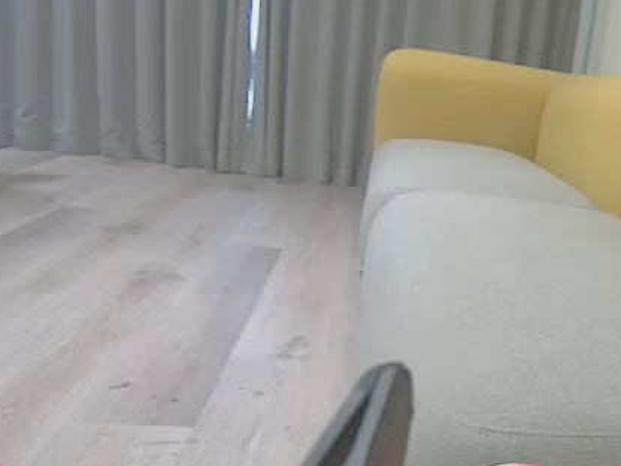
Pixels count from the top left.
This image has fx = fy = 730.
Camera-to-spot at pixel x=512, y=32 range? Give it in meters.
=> around 3.5 m
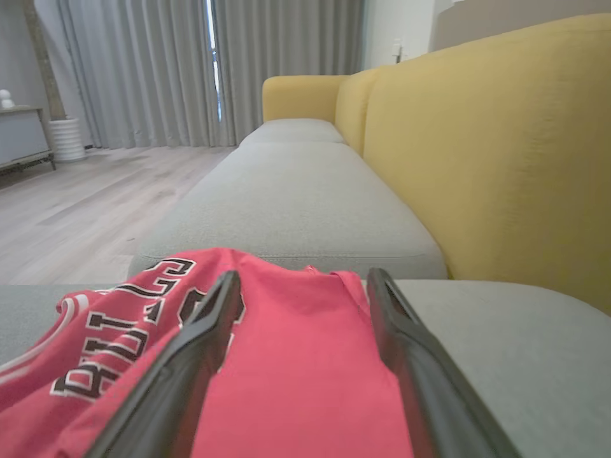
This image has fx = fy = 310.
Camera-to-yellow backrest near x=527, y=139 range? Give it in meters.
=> around 0.4 m
